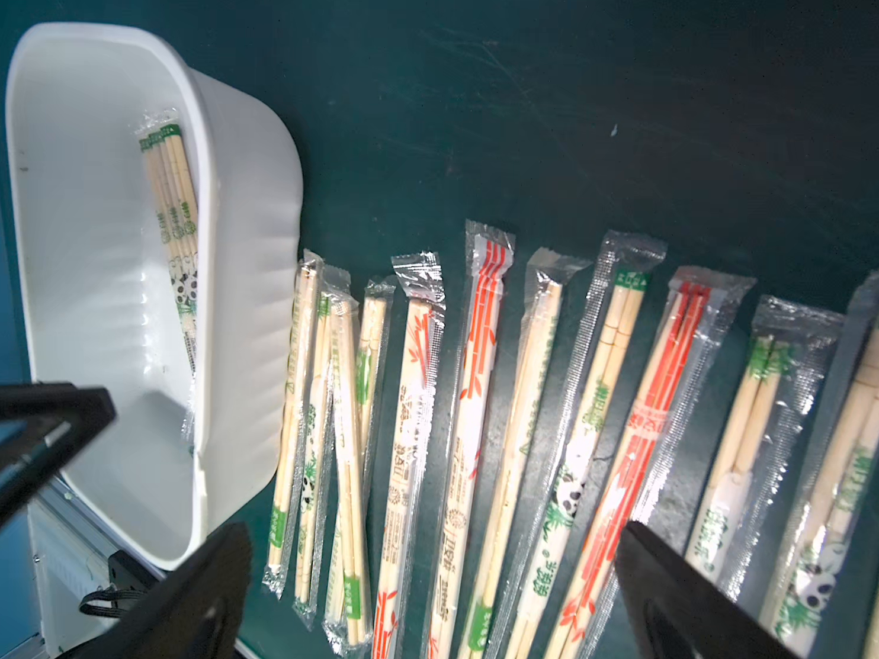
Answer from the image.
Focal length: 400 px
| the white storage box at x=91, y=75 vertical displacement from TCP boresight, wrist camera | 10.6 cm up |
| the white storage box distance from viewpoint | 21.1 cm |
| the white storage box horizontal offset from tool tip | 17.9 cm to the left |
